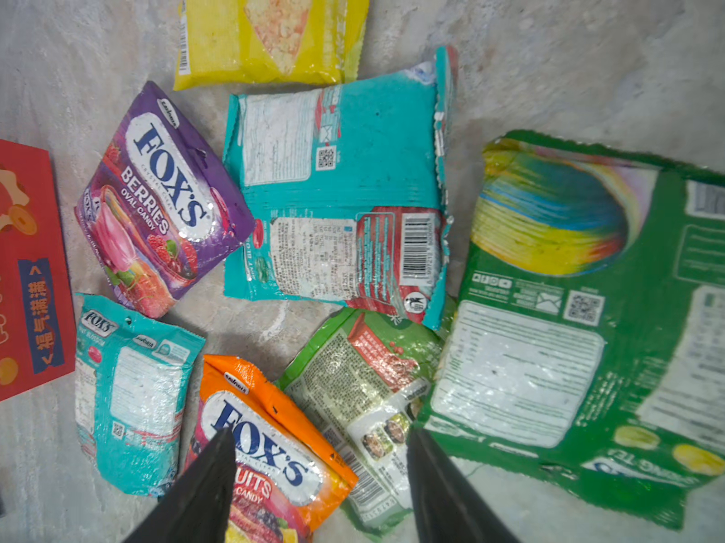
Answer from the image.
> Suppose a bug flipped the camera feed horizontally. Would the orange packet seen at [295, 479] then show up to the right or left of the green snack packet seen at [606, 385]?
right
> A pointer held at the purple packet seen at [162, 211] should indicate the orange packet seen at [295, 479]. Which way in the image does it aim horizontally, right or left?
right
> If the camera were pointing due north, would the green snack packet seen at [606, 385] be east or west of the purple packet seen at [162, 211]?
east
> Suppose the wrist-camera picture is spun 180 degrees. Of the purple packet seen at [162, 211] or the green snack packet seen at [606, 385], which ends up closer to the image's bottom?
the purple packet
